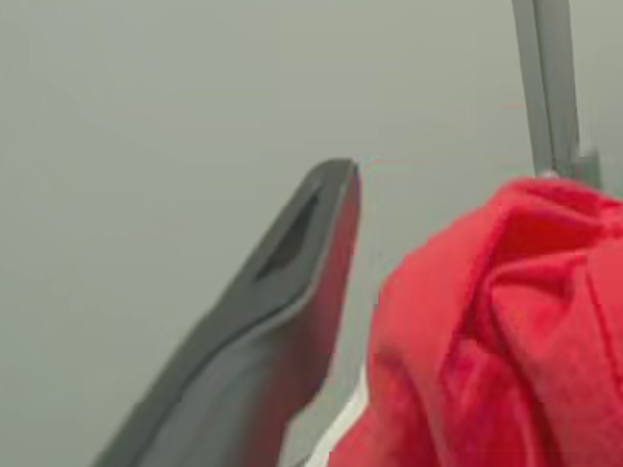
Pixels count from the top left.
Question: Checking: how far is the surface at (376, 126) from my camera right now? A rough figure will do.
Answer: The surface at (376, 126) sits about 70 cm away.

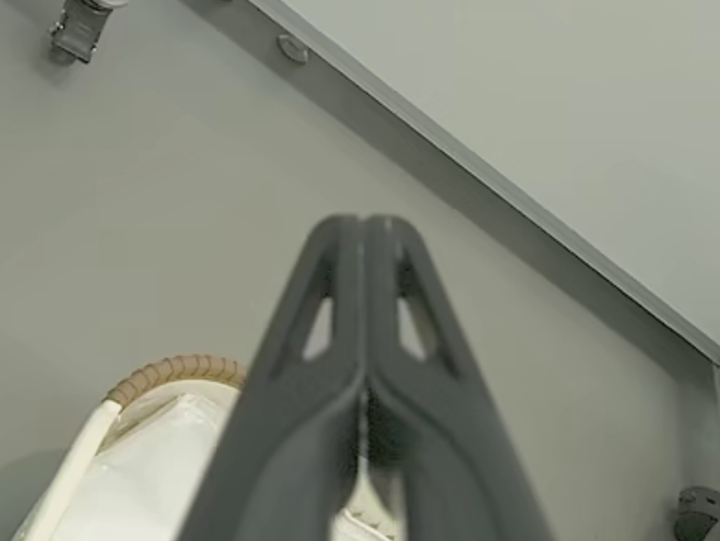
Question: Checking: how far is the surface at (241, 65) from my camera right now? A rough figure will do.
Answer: The surface at (241, 65) sits about 82 cm away.

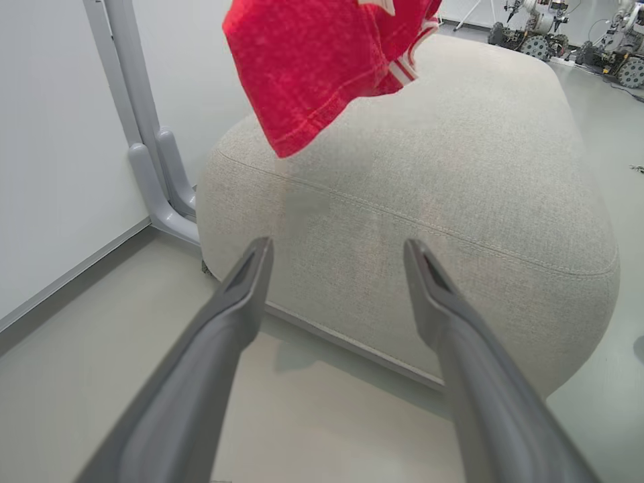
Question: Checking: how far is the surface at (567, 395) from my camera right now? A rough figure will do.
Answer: The surface at (567, 395) sits about 56 cm away.

